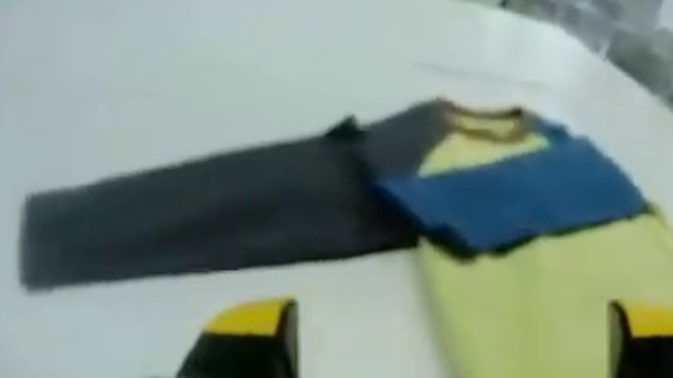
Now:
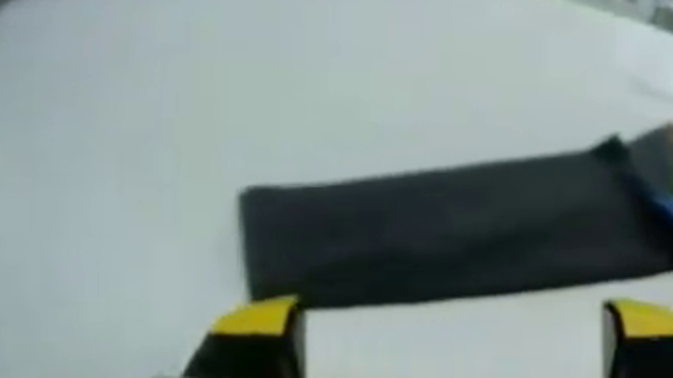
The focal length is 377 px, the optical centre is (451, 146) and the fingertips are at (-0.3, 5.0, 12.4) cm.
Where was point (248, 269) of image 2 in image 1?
[24, 264]
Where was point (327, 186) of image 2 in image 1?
[99, 184]
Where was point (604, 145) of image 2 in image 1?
[339, 127]
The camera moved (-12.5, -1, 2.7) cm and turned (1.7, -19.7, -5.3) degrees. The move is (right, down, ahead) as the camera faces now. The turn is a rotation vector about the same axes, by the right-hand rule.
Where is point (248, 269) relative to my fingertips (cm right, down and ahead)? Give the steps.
In image 1: (24, 264)
Lens distortion: too large to triangulate
Depth by eye ≈ 17.1 cm
Right of the camera ≈ -10.8 cm
Down from the camera ≈ 6.5 cm
Offset = (right, down, depth) - fingertips = (-10.8, 6.5, 17.1) - (-0.3, 5.0, 12.4) = (-10.5, 1.5, 4.7) cm
Between the fingers? no
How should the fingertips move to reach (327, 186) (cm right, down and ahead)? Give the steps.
In image 1: (99, 184)
Lens distortion: too large to triangulate
Depth by eye ≈ 23.5 cm
Right of the camera ≈ -8.1 cm
Down from the camera ≈ 2.6 cm
Offset = (right, down, depth) - fingertips = (-8.1, 2.6, 23.5) - (-0.3, 5.0, 12.4) = (-7.8, -2.4, 11.1) cm
Between the fingers? no
